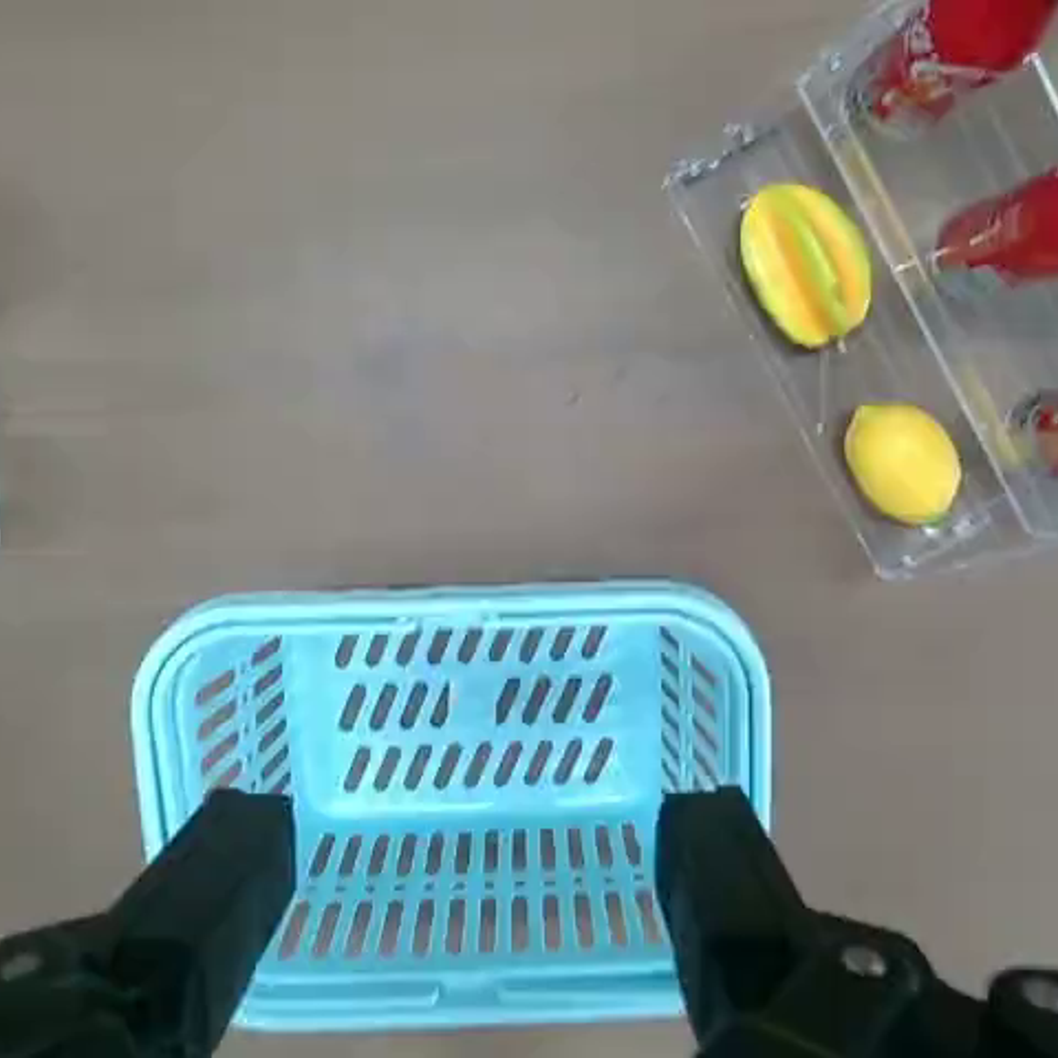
(1) will need to grip the small yellow fruit, how wide is it
(in centimetres) No need to be exact.
Solution: 7 centimetres, roughly.
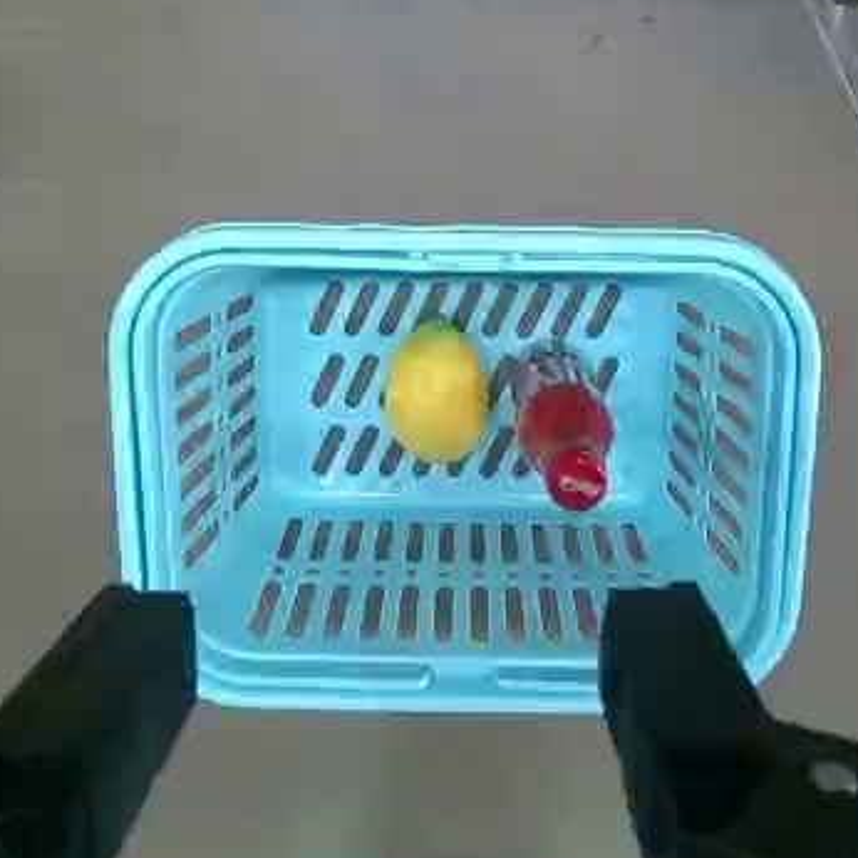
(2) will need to grip the blue basket, how wide is it
(in centimetres) No need to be exact.
Solution: 32 centimetres, roughly.
